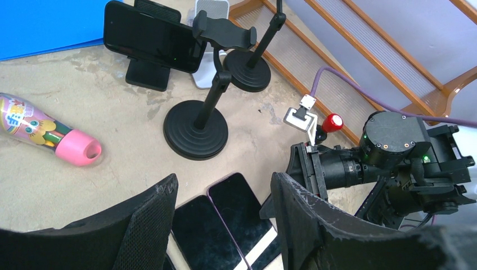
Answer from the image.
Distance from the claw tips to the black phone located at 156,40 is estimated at 31.1 cm.
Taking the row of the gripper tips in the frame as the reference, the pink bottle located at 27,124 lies above it.
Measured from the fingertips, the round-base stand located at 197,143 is 25.9 cm away.
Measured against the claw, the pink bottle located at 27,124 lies left.
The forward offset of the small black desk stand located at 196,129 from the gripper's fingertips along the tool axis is 20.4 cm.
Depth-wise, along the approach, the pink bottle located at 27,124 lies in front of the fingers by 12.5 cm.
